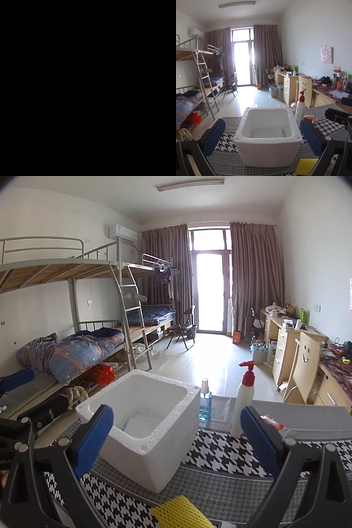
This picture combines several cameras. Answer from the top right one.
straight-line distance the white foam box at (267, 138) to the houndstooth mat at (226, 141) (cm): 27
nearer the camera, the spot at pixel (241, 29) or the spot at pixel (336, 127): spot at pixel (336, 127)
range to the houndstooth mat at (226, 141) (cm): 34
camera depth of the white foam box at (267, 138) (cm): 19
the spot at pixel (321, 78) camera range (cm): 129
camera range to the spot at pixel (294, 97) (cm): 199
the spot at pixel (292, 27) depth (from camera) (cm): 230
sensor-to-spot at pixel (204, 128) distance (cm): 130
